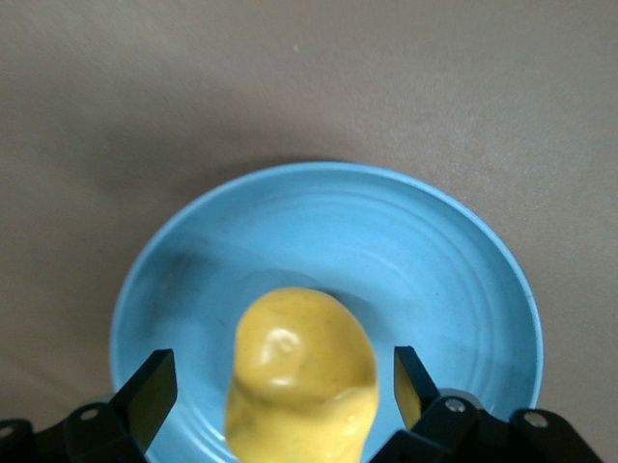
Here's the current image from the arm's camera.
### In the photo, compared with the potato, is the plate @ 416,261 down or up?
up

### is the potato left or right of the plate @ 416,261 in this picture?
left

